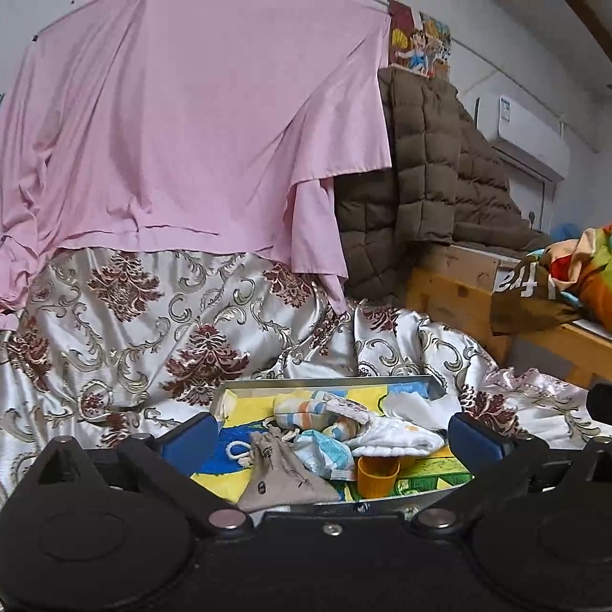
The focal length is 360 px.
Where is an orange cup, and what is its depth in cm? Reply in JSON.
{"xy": [376, 475], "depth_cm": 39.9}
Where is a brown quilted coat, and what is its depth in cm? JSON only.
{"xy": [429, 182], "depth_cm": 73.7}
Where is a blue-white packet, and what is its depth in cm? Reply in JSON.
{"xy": [325, 452], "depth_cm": 38.6}
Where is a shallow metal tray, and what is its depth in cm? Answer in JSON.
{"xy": [329, 382], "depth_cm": 57.8}
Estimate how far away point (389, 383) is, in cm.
58.9
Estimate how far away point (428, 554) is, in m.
0.05
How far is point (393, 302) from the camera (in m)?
0.90
